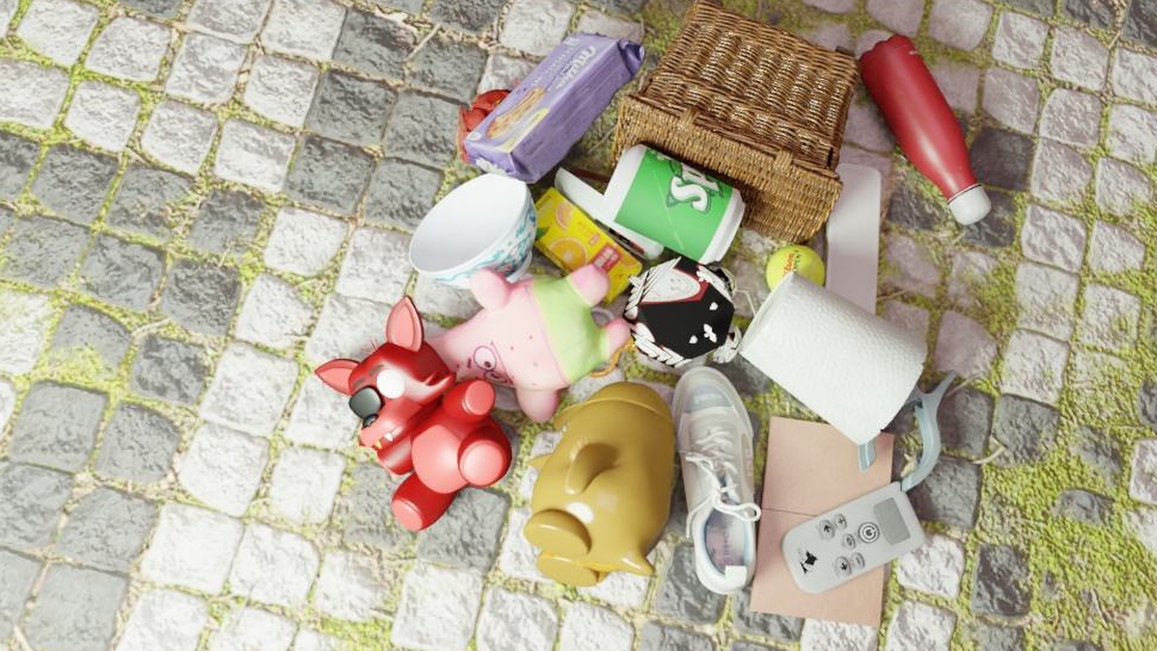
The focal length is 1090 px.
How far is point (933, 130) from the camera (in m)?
1.258
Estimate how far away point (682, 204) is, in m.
1.122
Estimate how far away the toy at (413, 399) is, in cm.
109.1
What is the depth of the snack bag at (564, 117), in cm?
114.0
